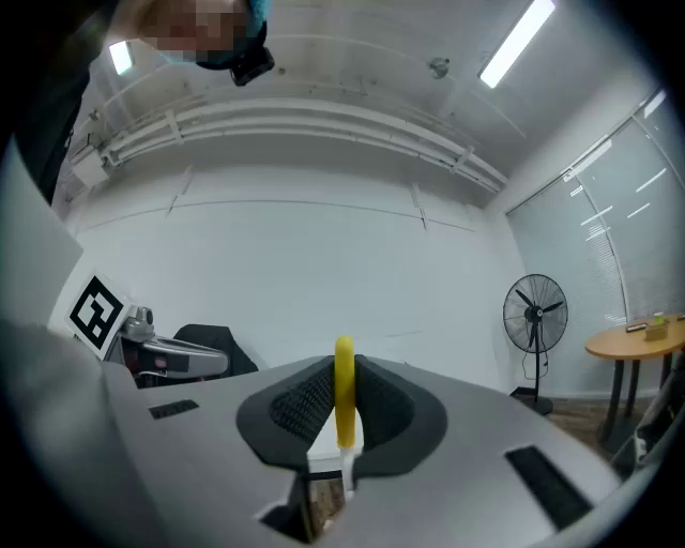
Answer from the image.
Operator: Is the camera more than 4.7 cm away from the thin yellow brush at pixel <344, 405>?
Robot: Yes.
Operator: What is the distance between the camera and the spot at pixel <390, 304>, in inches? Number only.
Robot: 47.3
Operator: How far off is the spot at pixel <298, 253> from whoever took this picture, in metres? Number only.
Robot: 1.169
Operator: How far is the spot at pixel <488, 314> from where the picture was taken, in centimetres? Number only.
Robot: 141.4
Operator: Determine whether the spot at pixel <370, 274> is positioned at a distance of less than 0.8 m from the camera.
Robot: No.
